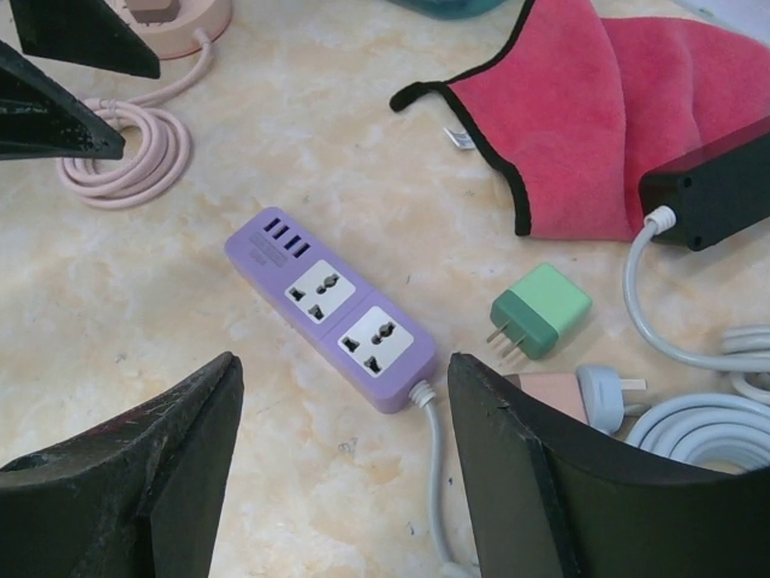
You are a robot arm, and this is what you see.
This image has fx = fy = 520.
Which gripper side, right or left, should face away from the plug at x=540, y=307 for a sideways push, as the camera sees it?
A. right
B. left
B

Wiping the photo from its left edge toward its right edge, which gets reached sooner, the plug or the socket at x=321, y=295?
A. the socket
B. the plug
A

